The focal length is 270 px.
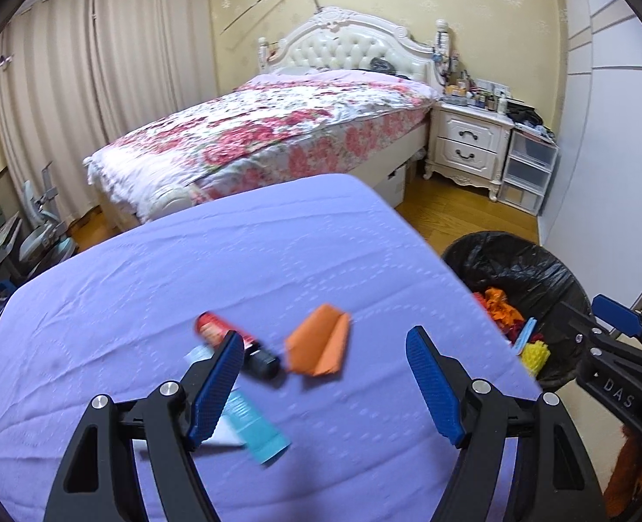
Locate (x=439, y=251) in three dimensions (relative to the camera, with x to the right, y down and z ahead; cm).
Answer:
(55.4, -4.4, 116.3)

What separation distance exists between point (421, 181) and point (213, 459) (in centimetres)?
184.6

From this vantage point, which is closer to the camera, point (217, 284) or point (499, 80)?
point (217, 284)

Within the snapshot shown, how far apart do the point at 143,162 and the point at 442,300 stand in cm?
71.7

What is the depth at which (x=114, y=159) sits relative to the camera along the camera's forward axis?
732 mm

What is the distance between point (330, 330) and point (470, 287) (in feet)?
1.023

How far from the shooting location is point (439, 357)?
0.284 feet

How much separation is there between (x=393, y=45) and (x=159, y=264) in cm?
216.5

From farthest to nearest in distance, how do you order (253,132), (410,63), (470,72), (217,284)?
(410,63), (470,72), (253,132), (217,284)

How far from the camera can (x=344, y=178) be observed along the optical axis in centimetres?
37.9

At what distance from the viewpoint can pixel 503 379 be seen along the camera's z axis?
0.141 metres

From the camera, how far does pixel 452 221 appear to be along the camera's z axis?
1335mm

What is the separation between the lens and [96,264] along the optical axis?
284mm

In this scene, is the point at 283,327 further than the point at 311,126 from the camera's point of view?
No

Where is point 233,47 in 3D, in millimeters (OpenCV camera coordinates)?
(-1056, -2554, 2286)

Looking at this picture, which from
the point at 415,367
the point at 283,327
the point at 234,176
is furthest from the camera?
the point at 234,176

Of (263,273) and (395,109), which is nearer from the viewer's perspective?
(263,273)

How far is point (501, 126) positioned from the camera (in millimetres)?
1158

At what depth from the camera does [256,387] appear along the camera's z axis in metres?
0.162

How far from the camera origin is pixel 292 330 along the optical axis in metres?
0.195

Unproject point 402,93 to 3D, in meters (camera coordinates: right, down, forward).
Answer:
(0.418, -0.873, 1.144)

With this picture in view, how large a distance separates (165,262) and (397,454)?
0.289 m

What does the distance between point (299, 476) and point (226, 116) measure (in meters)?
1.089
